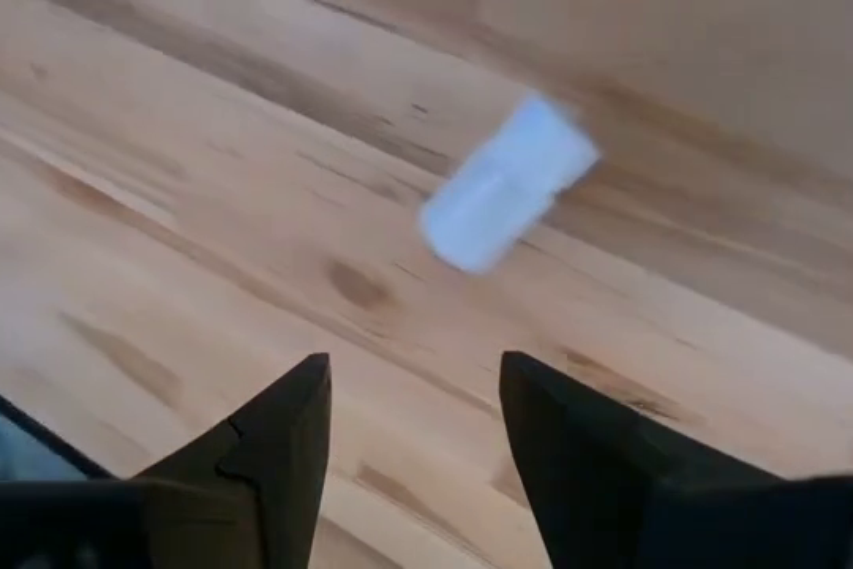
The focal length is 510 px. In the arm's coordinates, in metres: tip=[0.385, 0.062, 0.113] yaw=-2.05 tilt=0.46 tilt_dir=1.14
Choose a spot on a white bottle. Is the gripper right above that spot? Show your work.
White bottle: pixel (488, 204)
Spot straight below the gripper: (528, 235)
Gap right in the image ≈ -0.009 m
Gap up in the image ≈ 0.018 m
Image right, in the arm's axes = (cos(yaw), sin(yaw)) = (cos(-2.05), sin(-2.05)) = (-0.461, -0.887)
Image up, in the arm's axes = (-sin(yaw), cos(yaw)) = (0.887, -0.461)
Move = gap right × image right + gap up × image up = -0.009 × (-0.461, -0.887) + 0.018 × (0.887, -0.461) = (0.020, 0.000) m
Target = tip + move = (0.385, 0.062) + (0.020, 0.000) = (0.405, 0.062) m
Length of the move = √(0.020² + 0.000²) = 0.02000 m
Lined up (within 0.02 m)? 0.02000 ≥ 0.02, so no
